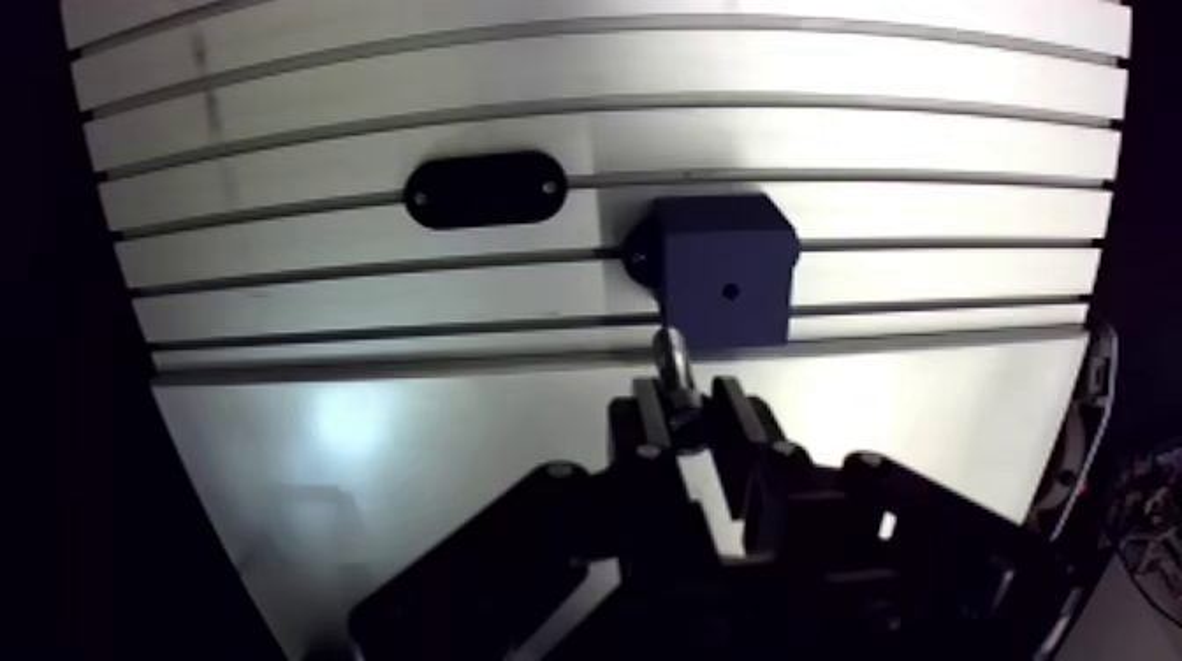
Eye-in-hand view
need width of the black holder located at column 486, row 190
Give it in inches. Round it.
2 inches
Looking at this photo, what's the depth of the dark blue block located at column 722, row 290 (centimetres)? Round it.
38 centimetres
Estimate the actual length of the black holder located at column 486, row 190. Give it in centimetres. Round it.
10 centimetres
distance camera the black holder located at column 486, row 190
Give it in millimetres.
407 millimetres
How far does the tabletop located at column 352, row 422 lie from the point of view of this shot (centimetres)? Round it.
50 centimetres
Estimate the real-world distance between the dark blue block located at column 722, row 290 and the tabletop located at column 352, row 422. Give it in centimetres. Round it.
30 centimetres
